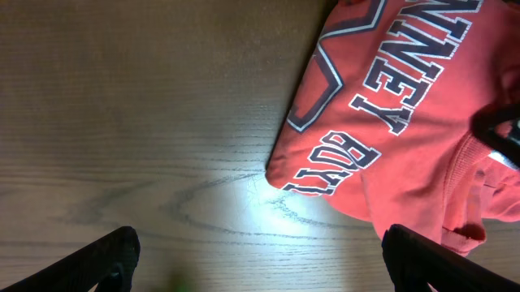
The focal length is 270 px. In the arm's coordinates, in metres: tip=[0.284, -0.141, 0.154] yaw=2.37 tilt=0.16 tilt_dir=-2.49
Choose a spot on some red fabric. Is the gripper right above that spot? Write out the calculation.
Red fabric: pixel (432, 186)
Going straight down, the gripper lands at: (256, 131)
Gap right in the picture ≈ 0.138 m
Gap up in the picture ≈ -0.028 m
Picture right, in the arm's axes = (cos(yaw), sin(yaw)) = (cos(2.37), sin(2.37)) = (-0.717, 0.697)
Picture up, in the arm's axes = (-sin(yaw), cos(yaw)) = (-0.697, -0.717)
Move = gap right · picture right + gap up · picture up = 0.138 · (-0.717, 0.697) + (-0.028) · (-0.697, -0.717) = (-0.079, 0.116) m
New position = tip + move = (0.284, -0.141) + (-0.079, 0.116) = (0.205, -0.025) m
Distance to move = √((-0.079)² + 0.116²) = 0.140 m
Lined up (within 0.02 m)? 0.140 ≥ 0.02, so no
